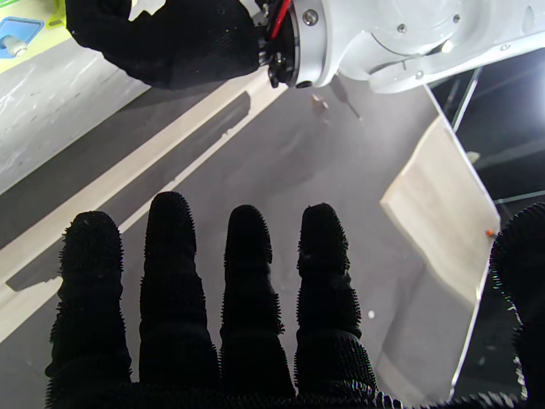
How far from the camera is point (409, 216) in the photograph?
3.400 feet

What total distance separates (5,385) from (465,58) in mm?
671

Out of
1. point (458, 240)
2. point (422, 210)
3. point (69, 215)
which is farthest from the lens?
point (458, 240)

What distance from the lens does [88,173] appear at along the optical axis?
1.682ft

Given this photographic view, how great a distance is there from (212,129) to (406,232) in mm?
698

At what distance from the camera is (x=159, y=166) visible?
591 millimetres

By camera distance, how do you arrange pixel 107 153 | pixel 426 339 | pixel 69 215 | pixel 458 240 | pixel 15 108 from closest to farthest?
pixel 15 108 → pixel 69 215 → pixel 107 153 → pixel 426 339 → pixel 458 240

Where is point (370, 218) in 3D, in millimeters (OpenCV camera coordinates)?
(283, 43, 927)

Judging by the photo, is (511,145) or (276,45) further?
(511,145)

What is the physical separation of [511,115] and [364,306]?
432.2 centimetres

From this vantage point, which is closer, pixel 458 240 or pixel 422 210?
pixel 422 210

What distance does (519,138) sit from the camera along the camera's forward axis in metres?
3.862

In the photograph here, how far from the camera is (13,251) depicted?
435 millimetres

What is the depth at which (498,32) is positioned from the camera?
0.256m

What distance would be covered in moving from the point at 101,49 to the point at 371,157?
34.38 inches

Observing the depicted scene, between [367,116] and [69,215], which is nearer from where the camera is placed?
[69,215]

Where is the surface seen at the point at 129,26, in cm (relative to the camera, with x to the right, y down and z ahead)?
(-10.0, -12.4, 21.1)

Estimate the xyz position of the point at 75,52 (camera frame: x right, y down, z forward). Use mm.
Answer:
(-206, -159, 310)

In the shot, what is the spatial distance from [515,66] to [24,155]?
16.863 feet

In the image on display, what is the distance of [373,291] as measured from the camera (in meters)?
0.883

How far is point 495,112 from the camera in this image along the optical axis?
4.110m

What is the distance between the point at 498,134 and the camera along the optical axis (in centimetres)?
403.8

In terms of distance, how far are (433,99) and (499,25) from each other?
44.40 inches
